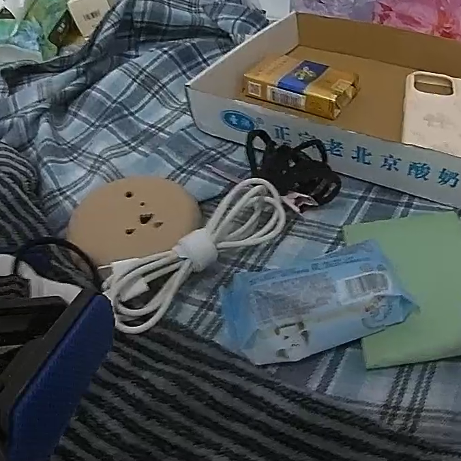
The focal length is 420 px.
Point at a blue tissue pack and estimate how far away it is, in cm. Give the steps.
Location: (296, 313)
Endpoints: (225, 327), (399, 283)
Apparent size = √((399 − 225)² + (327 − 283)²) = 179 px
True size ≈ 7.7 cm
Depth = focal length × true size / apparent size = 420 × 7.7 / 179 = 18.1 cm
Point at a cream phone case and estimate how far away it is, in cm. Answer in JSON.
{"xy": [444, 116], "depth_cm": 31.0}
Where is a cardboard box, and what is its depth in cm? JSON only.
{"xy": [365, 146], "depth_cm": 25.2}
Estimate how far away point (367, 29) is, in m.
0.392
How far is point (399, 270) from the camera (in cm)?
20.6
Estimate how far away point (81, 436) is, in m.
0.126
